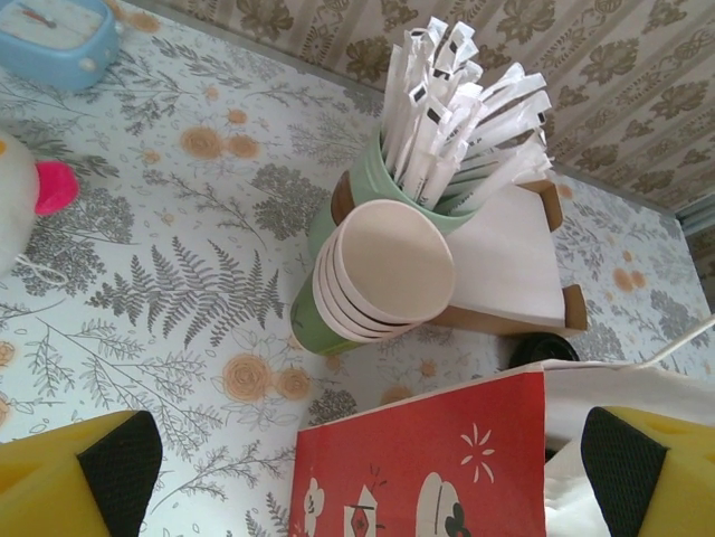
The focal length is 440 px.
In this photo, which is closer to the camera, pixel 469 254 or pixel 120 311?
pixel 120 311

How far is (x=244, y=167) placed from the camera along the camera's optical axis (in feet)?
1.474

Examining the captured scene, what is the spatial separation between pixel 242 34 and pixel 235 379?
43.0cm

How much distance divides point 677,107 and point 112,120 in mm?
737

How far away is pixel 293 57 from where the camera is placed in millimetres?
569

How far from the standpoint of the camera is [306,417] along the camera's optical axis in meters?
0.376

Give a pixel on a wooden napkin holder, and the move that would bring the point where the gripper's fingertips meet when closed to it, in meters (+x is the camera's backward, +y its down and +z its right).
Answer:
[514,257], offset (-0.410, -0.047, 0.176)

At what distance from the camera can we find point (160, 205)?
0.395 m

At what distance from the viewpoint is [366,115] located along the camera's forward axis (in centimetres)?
55.9

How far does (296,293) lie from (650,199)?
2.457 ft

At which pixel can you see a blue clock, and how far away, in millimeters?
(50, 38), 373 millimeters

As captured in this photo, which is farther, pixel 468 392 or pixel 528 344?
pixel 528 344

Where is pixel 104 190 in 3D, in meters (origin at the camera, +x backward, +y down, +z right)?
(-0.379, -0.069, -0.225)

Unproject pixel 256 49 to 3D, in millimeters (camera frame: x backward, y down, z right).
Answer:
(-528, -268, -128)

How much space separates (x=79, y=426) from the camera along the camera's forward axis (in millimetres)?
83

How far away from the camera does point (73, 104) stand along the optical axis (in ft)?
1.303

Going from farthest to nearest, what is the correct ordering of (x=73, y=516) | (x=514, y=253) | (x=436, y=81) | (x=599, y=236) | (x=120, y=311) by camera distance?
1. (x=599, y=236)
2. (x=514, y=253)
3. (x=120, y=311)
4. (x=436, y=81)
5. (x=73, y=516)

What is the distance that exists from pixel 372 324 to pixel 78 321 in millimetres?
229

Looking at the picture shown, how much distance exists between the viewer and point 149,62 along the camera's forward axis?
45.1cm
